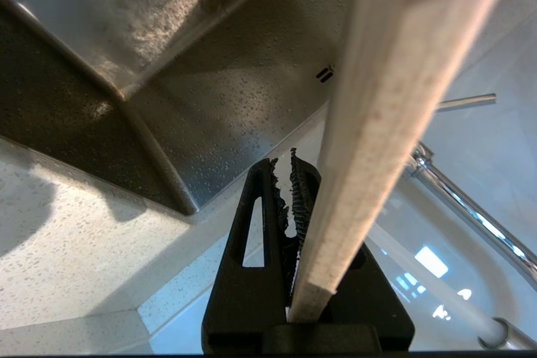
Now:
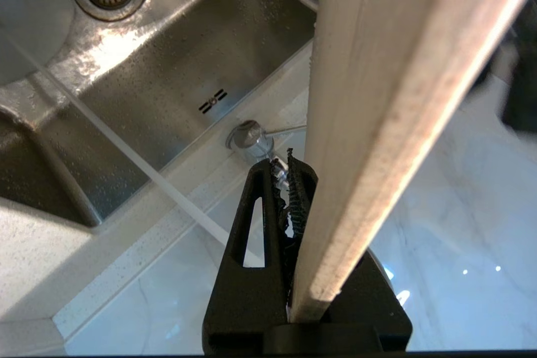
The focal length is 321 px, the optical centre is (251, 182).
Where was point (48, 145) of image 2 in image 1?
[138, 116]
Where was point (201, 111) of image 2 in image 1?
[319, 79]
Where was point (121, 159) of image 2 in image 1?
[220, 136]
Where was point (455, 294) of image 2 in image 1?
out of view
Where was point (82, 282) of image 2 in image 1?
[170, 274]
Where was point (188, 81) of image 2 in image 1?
[301, 42]
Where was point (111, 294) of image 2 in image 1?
[199, 289]
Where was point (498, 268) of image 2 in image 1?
out of view
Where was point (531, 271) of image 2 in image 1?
out of view
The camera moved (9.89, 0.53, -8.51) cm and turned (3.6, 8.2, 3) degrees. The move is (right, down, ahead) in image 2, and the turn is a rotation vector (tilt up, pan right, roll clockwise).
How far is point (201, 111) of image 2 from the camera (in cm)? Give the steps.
In image 1: (319, 79)
Lens distortion: small
Without the rotation = (319, 79) rotated by (-3.6, -8.2, -3) degrees = (267, 100)
Parallax in x = 267 - 201 = 66 px
Pixels from centre = 267 - 251 = 16 px
Depth = (focal length * move right - pixels from centre * move ahead) / parallax = (321 * 9.89 - 16 * (-8.51)) / 66 = (3174.69 - (-136.16)) / 66 = 3310.85 / 66 = 50.2 cm
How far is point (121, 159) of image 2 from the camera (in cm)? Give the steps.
In image 1: (220, 136)
Lens distortion: small
Without the rotation = (220, 136) rotated by (-3.6, -8.2, -3) degrees = (171, 158)
Parallax in x = 171 - 121 = 50 px
Pixels from centre = 171 - 251 = -80 px
Depth = (focal length * move right - pixels from centre * move ahead) / parallax = (321 * 9.89 - (-80) * (-8.51)) / 50 = (3174.69 - 680.8) / 50 = 2493.89 / 50 = 49.9 cm
